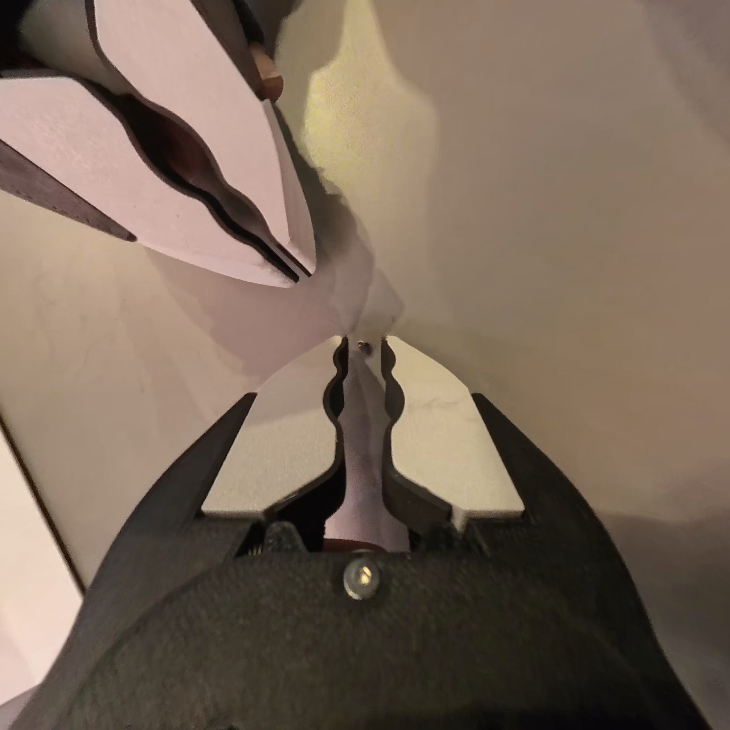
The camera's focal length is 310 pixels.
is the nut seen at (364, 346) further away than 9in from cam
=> nope
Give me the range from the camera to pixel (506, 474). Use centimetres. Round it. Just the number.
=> 7
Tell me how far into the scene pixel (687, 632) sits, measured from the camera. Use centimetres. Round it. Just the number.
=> 12
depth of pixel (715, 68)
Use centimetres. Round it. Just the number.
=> 12
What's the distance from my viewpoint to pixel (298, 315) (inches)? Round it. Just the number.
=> 6
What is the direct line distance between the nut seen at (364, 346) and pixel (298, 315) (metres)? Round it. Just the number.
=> 0.04
